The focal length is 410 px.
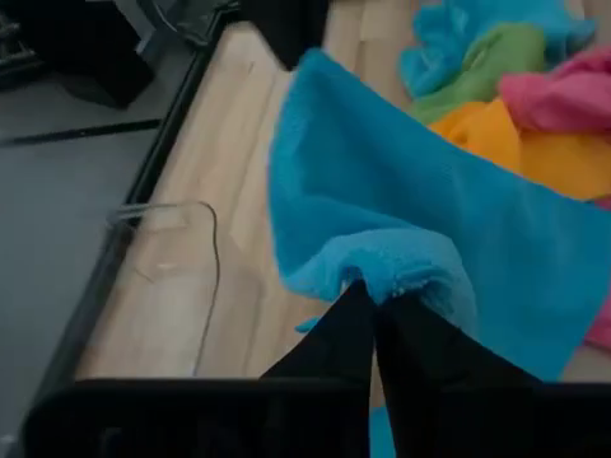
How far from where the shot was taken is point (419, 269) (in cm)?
9.7

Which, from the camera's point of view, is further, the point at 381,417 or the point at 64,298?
the point at 64,298

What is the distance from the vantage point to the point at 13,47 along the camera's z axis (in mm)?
2621

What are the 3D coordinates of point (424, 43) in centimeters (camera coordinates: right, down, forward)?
(15.3, -23.8, 51.7)

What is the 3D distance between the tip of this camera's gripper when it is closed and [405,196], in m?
0.07

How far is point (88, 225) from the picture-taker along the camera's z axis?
1.94 metres

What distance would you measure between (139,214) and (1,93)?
3180 millimetres

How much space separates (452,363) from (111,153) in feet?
7.81

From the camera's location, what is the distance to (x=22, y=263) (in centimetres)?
195.3

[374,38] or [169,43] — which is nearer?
[374,38]

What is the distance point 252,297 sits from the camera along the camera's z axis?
0.41 m

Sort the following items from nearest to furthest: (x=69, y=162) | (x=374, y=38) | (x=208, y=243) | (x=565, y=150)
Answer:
(x=565, y=150), (x=208, y=243), (x=374, y=38), (x=69, y=162)

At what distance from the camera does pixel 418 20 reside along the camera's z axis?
52.7 cm

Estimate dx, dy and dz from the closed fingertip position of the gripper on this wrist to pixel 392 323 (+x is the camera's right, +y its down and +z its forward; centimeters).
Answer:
(-0.2, -0.1, -2.6)

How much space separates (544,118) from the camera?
0.29m

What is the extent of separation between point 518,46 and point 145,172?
462 mm

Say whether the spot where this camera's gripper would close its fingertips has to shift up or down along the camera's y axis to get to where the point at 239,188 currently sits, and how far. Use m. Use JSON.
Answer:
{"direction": "up", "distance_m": 0.068}

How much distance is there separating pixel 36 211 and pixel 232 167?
79.74 inches

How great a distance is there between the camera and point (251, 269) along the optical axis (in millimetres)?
430

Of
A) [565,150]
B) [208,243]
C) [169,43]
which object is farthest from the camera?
[169,43]

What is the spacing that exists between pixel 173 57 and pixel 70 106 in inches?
26.86

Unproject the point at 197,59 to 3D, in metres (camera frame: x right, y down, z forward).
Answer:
(-0.168, -0.269, 0.670)

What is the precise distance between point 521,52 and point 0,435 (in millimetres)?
1861

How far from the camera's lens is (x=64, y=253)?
189.5 cm

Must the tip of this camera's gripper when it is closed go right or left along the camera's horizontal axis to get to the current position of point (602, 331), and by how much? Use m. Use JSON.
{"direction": "right", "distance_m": 0.195}

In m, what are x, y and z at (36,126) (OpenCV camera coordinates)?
(-1.579, -0.604, 2.570)

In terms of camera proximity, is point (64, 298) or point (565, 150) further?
point (64, 298)
